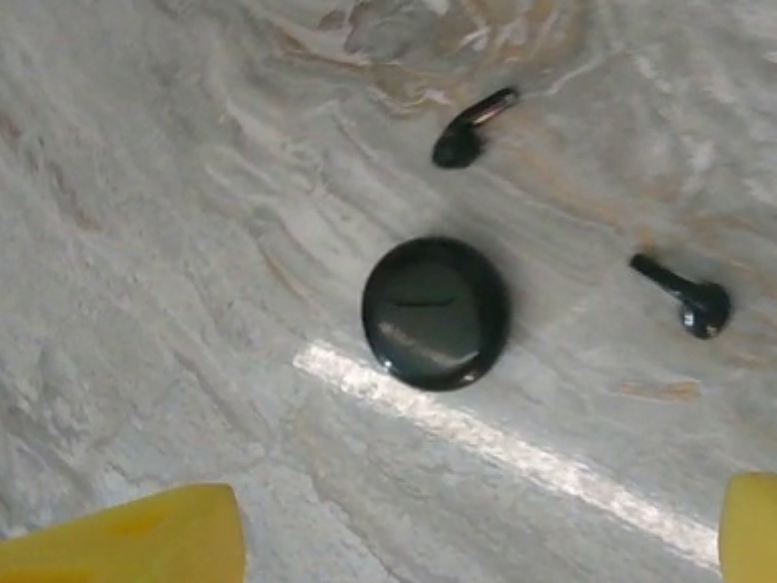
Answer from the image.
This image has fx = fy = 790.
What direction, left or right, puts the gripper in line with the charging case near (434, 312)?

left

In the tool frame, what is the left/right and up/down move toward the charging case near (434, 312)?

0.5 inches to the left and 2.2 inches down

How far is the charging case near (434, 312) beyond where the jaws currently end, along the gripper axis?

approximately 5.4 inches

